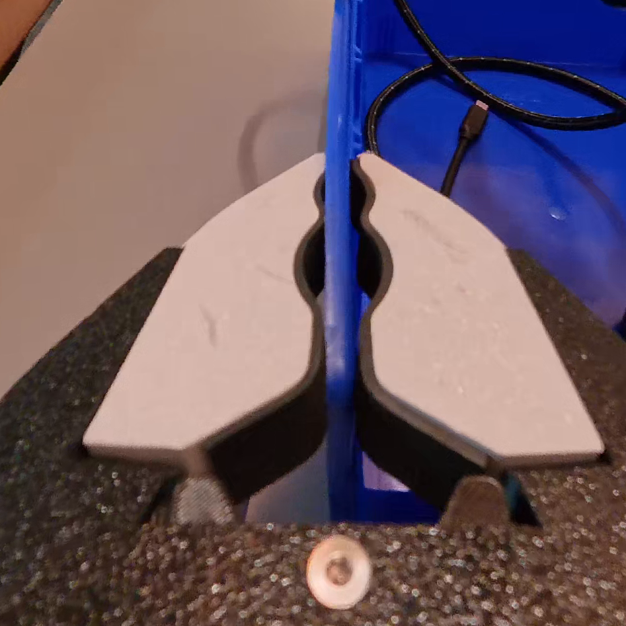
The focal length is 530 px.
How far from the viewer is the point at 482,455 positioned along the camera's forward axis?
6.7cm

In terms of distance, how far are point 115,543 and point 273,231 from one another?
56 millimetres

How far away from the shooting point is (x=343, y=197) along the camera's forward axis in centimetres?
11.1

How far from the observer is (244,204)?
105 mm

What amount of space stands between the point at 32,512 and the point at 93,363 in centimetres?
2.0

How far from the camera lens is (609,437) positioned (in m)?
0.067

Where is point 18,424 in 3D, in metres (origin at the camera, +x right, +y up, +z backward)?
(-0.036, -0.012, -0.072)

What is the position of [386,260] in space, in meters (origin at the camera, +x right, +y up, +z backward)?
(0.013, 0.010, -0.092)

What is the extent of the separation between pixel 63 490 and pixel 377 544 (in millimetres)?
35

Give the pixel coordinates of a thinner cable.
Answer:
[465, 135]

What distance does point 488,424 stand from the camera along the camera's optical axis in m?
0.069

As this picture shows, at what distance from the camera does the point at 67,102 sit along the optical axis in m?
0.275

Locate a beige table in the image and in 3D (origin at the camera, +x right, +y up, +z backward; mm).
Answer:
(121, 121), at (-99, 101, -268)

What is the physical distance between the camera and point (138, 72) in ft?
0.958

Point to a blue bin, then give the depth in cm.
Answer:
(499, 12), 27.6 cm

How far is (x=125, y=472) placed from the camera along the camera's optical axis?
6.7 cm
